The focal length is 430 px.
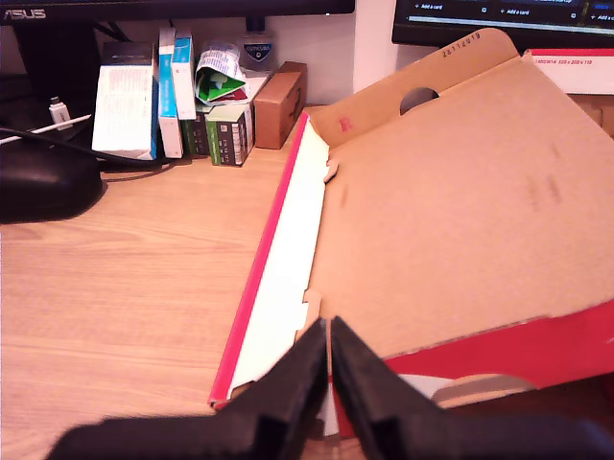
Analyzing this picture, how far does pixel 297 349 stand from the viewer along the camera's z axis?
0.108 metres

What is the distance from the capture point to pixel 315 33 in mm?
550

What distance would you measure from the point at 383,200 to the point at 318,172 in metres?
0.100

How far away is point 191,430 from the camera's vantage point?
0.056m

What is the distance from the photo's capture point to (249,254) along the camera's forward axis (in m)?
0.341

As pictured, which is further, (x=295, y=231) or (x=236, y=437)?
(x=295, y=231)

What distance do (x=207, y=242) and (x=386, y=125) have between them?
21.5cm

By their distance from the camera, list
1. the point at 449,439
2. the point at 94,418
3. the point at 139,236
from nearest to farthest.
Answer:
the point at 449,439 → the point at 94,418 → the point at 139,236

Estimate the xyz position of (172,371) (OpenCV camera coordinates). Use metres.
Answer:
(-0.085, 0.078, 0.254)

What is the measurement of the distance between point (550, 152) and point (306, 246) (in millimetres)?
168

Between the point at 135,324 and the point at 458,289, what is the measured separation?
0.201 metres

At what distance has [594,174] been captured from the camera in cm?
23.2

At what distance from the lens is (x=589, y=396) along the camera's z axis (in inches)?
9.46

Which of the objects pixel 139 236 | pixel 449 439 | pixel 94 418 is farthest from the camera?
pixel 139 236

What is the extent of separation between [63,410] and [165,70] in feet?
1.068

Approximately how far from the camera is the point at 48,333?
27.4cm

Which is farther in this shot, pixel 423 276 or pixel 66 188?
pixel 66 188

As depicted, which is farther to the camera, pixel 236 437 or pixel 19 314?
pixel 19 314

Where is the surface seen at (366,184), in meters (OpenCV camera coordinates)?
(0.040, -0.046, 0.363)

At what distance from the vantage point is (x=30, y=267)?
0.324 metres

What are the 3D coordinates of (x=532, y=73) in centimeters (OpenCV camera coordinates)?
(17.5, -13.5, 35.5)

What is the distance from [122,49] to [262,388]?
496 millimetres

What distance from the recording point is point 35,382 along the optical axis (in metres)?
0.247
